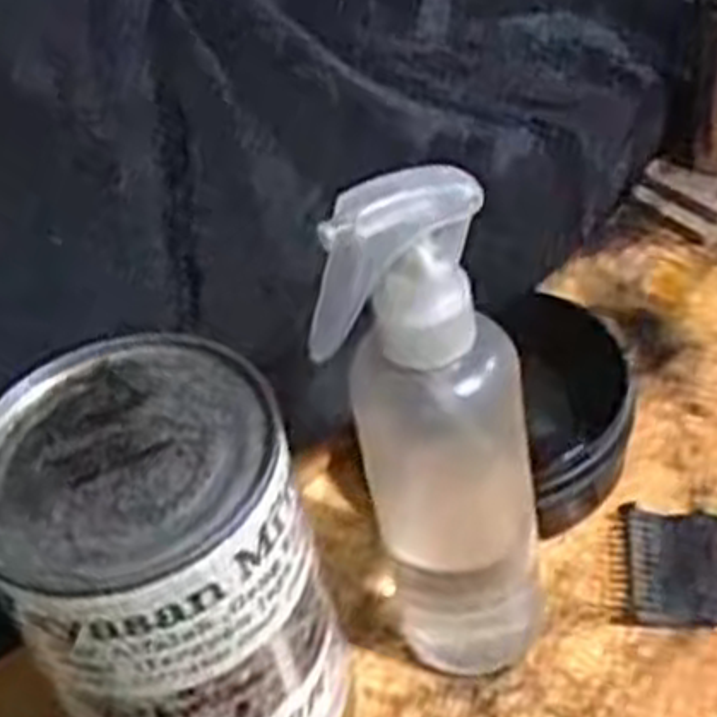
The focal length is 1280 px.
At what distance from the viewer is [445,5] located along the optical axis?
473mm

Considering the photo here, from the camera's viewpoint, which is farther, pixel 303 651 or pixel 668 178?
pixel 668 178

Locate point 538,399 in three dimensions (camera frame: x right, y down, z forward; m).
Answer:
(0.068, 0.016, 0.484)

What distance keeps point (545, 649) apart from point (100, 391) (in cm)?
18.5

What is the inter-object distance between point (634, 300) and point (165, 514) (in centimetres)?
28.3

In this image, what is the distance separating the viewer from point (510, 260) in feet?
1.644

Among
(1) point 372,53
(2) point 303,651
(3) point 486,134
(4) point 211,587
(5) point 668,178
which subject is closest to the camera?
(4) point 211,587

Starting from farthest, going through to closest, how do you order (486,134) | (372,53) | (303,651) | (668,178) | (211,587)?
(668,178)
(486,134)
(372,53)
(303,651)
(211,587)

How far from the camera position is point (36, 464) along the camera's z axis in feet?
1.156

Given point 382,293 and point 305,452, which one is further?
point 305,452

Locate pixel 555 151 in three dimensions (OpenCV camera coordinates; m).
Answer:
(0.083, -0.087, 0.532)

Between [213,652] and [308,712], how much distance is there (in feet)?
0.200

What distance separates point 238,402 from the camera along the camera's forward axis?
0.362 meters

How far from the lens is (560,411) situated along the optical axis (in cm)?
48.6

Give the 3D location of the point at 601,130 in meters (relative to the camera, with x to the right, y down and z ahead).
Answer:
(0.106, -0.099, 0.549)

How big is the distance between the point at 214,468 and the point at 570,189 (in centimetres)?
25.0

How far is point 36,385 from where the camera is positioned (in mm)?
371

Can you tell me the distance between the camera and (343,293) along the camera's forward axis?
339 mm

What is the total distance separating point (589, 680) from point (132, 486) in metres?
0.181

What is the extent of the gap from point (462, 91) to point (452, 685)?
0.721 ft

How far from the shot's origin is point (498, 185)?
50.7 cm

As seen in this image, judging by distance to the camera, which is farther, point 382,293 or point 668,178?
point 668,178

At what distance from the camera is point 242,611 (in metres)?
0.350
